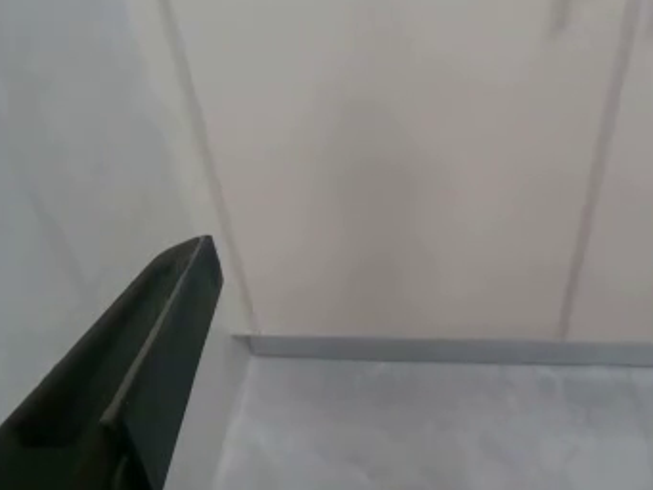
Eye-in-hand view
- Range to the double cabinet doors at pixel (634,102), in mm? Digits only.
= 526
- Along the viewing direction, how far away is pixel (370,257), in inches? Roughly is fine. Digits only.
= 27
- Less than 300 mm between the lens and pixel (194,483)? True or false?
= False.
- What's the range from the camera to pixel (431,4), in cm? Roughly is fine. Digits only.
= 50
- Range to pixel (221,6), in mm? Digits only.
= 533
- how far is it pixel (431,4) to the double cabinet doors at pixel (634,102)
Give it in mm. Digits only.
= 200
